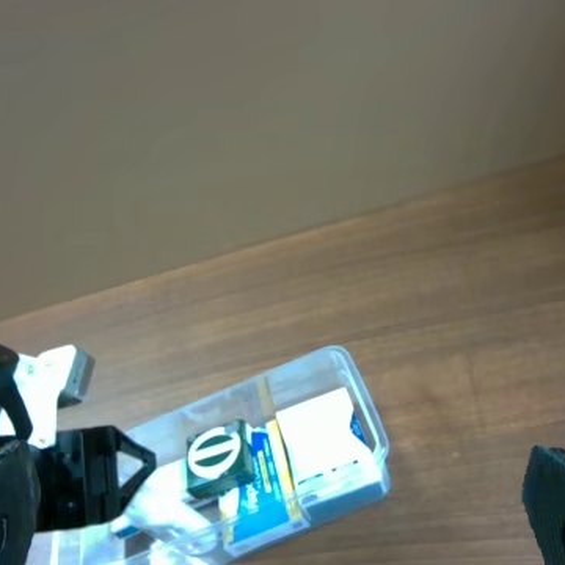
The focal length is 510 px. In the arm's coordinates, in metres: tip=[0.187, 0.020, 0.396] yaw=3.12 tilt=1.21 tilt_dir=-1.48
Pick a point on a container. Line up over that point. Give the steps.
Container: at (174, 528)
Going straight down, the gripper lands: below the picture
Offset right in the picture ≈ -0.227 m
Offset up in the picture ≈ 0.119 m
Picture right, in the arm's axes = (cos(yaw), sin(yaw)) = (cos(3.12), sin(3.12)) = (-1.000, 0.022)
Picture up, in the arm's axes = (-sin(yaw), cos(yaw)) = (-0.022, -1.000)
Move = offset right × picture right + offset up × picture up = -0.227 × (-1.000, 0.022) + 0.119 × (-0.022, -1.000) = (0.224, -0.124) m
Target = tip + move = (0.187, 0.020) + (0.224, -0.124) = (0.411, -0.104) m
Length of the move = √(0.224² + (-0.124)²) = 0.256 m
Lined up to begin with (within 0.02 m)? 0.256 ≥ 0.02, so no
